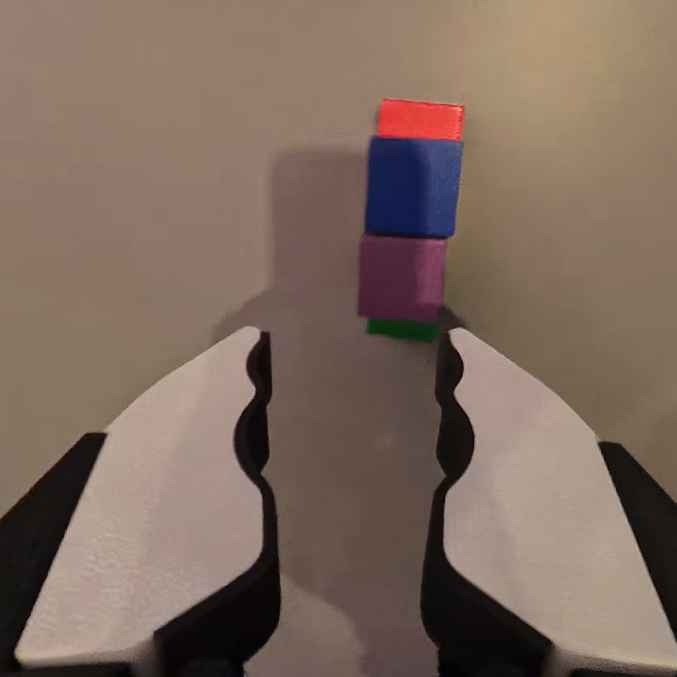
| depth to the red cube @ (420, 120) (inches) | 6.8 |
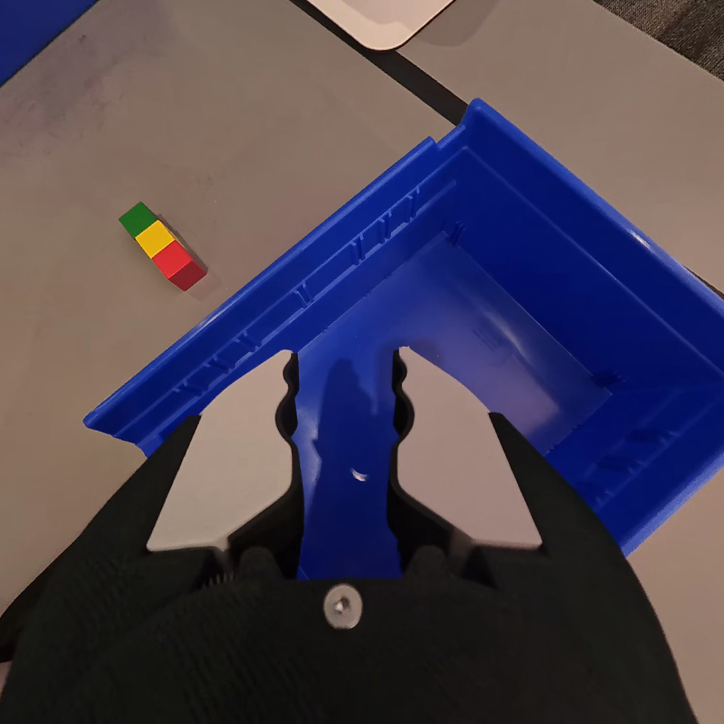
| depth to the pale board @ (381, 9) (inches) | 13.2 |
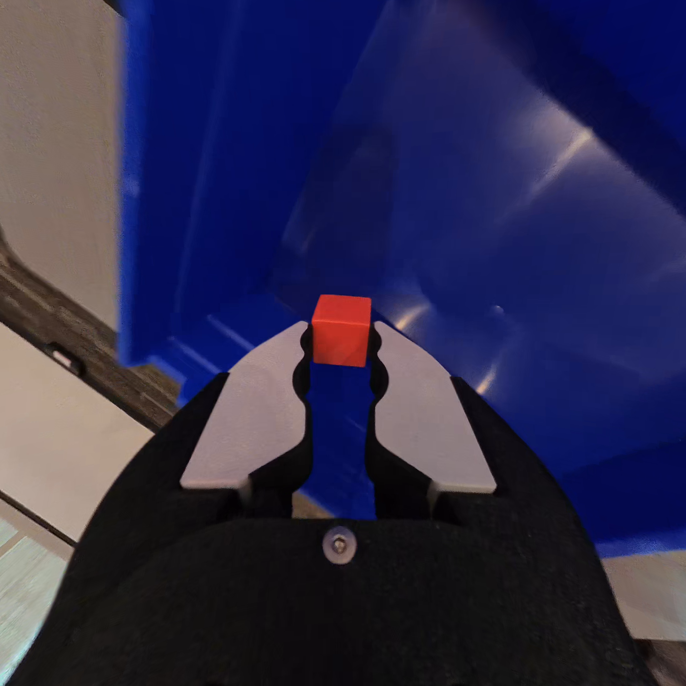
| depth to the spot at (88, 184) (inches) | 8.7 |
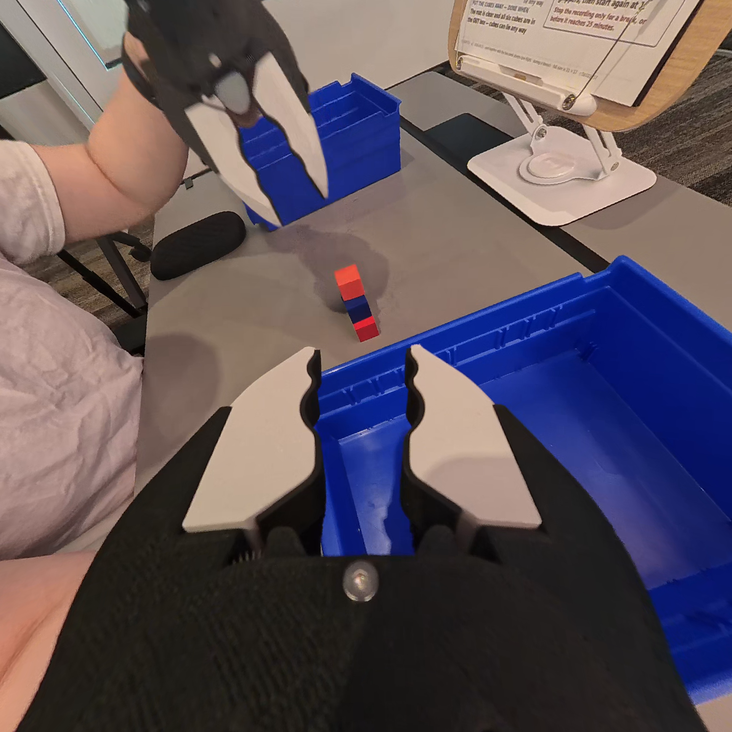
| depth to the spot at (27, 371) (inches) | 12.1 |
